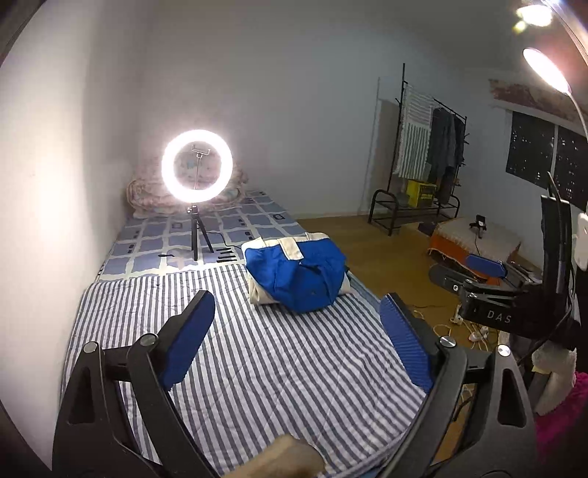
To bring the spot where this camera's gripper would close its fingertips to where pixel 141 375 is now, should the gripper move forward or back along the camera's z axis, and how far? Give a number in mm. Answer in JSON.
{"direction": "back", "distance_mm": 77}

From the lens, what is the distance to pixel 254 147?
5.915 feet

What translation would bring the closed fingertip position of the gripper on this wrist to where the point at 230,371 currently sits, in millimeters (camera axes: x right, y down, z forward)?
(-150, 286, 311)

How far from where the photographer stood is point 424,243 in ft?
6.227

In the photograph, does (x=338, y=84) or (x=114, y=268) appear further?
(x=338, y=84)

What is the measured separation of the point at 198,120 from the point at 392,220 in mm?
1966

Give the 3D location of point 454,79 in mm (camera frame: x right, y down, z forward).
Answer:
(2609, -2527, 2320)

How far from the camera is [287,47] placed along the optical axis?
1511mm

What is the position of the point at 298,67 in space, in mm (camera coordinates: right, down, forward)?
(28, -1499, 1640)

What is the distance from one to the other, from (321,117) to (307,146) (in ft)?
1.048

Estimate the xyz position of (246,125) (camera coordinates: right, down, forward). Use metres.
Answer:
(-0.400, -0.897, 1.691)

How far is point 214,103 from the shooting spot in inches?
58.79

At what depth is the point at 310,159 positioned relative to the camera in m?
2.088

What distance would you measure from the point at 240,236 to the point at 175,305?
1.820 ft

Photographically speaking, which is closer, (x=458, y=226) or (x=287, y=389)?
(x=287, y=389)

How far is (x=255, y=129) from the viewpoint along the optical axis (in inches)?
68.48

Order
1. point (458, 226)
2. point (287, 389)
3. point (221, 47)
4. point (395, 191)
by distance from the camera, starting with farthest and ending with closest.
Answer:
point (395, 191), point (458, 226), point (221, 47), point (287, 389)

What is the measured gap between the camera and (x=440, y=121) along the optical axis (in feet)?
6.417

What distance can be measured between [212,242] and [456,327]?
144.8 cm

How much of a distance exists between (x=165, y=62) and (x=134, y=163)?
0.840 m

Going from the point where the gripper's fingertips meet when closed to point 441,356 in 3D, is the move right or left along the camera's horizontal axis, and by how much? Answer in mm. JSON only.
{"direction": "right", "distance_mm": 59}

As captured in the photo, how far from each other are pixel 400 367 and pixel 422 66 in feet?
11.065

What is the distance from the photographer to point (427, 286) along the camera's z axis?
140.7 centimetres

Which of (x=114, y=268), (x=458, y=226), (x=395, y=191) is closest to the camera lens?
(x=114, y=268)

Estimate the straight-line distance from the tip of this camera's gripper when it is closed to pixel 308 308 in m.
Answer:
0.548

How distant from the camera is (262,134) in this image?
5.844 feet

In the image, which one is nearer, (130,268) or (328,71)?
(130,268)
